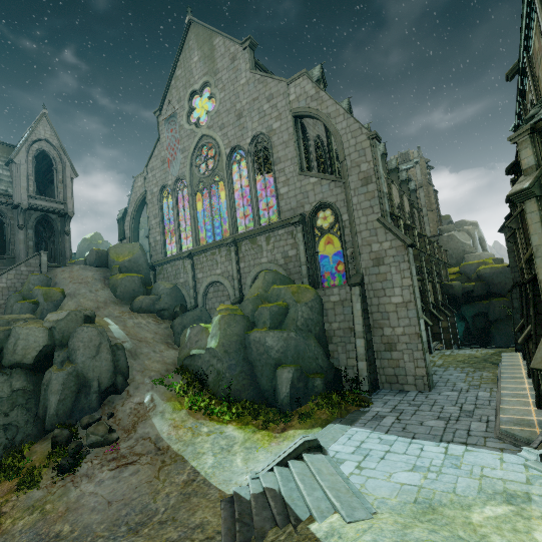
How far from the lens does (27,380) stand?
49.5 feet

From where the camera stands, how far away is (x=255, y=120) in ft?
77.8

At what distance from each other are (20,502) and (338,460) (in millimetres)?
11396

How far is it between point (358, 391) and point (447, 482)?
805 centimetres

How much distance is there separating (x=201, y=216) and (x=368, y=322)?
23.8 m

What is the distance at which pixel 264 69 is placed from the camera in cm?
2722

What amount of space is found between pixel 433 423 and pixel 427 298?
76.2 feet

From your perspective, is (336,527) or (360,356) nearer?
(336,527)

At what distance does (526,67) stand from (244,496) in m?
20.6

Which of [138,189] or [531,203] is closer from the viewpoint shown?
[531,203]

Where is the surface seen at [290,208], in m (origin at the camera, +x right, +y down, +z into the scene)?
(1.25, -4.13, 21.67)

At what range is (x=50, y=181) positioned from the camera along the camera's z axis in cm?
3350

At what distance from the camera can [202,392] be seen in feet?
55.6

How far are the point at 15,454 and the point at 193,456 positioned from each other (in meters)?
7.89

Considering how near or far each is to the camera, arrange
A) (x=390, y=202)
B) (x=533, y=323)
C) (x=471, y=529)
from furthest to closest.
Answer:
(x=390, y=202), (x=533, y=323), (x=471, y=529)

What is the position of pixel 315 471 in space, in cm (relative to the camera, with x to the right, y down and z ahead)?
(126, 575, 902)

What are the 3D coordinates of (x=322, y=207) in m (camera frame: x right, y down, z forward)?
(3.19, -3.95, 20.47)

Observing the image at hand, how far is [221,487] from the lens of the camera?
1054cm

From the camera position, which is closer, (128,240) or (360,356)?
(360,356)

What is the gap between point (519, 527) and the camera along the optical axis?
20.5ft

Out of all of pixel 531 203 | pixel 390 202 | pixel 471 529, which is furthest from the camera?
pixel 390 202

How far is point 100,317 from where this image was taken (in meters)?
21.8

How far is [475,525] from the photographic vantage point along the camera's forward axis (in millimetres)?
6373
